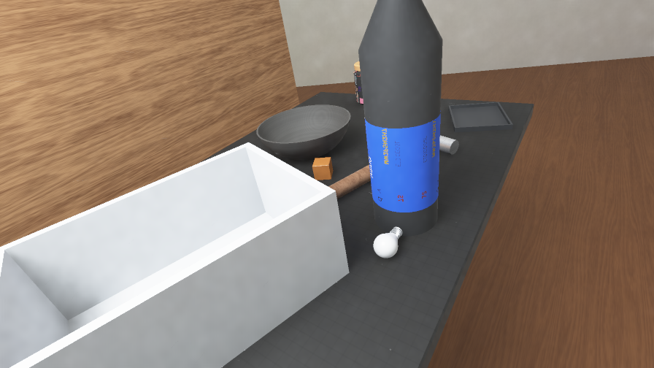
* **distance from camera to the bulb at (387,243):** 400 mm.
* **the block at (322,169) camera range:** 585 mm.
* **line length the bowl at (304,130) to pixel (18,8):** 520 mm.
